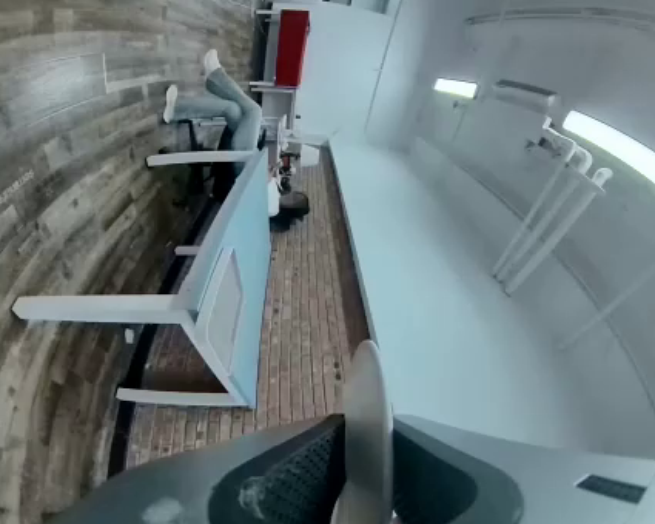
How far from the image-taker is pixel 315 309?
1553 millimetres

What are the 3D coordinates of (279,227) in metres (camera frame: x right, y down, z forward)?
(-0.444, -0.327, 2.194)

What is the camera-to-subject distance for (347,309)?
159.0 cm

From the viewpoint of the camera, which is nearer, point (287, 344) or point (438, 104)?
point (287, 344)

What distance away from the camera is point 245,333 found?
94.2 cm

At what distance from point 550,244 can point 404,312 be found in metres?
1.359

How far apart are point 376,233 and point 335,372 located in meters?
1.323

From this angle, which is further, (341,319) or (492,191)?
(492,191)

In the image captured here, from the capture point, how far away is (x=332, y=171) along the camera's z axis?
3482 millimetres

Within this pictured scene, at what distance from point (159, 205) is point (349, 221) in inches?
60.66

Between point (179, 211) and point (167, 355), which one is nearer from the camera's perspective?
point (167, 355)

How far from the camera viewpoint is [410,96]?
3842 millimetres

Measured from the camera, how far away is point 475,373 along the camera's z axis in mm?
1145

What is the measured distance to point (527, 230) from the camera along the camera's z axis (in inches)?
63.84

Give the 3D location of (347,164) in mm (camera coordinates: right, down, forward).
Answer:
(279, -1476, 3446)

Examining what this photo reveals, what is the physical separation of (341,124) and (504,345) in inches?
174.28

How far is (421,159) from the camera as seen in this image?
4.065 meters

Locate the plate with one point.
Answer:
(362, 424)
